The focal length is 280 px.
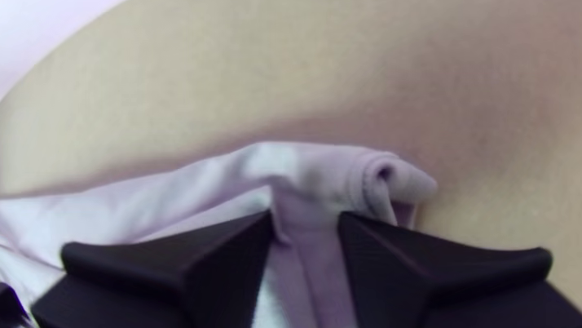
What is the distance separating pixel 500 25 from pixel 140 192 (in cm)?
20.4

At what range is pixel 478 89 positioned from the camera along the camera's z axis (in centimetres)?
10.5

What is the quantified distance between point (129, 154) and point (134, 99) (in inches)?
1.36

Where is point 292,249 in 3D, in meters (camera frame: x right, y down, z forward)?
(0.000, 0.035, 0.111)

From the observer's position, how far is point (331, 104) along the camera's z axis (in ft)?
0.401

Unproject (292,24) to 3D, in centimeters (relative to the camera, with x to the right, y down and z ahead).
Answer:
(0.0, -7.0, 12.9)

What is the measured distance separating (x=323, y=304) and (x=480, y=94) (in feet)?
0.385

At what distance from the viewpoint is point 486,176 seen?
10.3 cm

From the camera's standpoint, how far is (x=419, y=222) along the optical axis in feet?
0.362

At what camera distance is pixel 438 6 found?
11.0 centimetres

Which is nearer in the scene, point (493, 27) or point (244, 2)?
point (493, 27)

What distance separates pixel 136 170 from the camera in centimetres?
14.9

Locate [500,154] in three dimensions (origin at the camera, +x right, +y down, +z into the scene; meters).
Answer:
(0.095, -0.003, 0.102)

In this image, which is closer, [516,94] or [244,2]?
[516,94]

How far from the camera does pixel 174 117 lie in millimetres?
143

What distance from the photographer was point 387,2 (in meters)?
0.117

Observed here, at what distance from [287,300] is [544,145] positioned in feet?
0.463

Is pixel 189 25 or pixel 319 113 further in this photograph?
pixel 189 25

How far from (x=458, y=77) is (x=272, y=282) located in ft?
0.401

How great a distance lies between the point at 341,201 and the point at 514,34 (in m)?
0.125

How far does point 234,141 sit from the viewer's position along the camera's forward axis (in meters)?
0.133
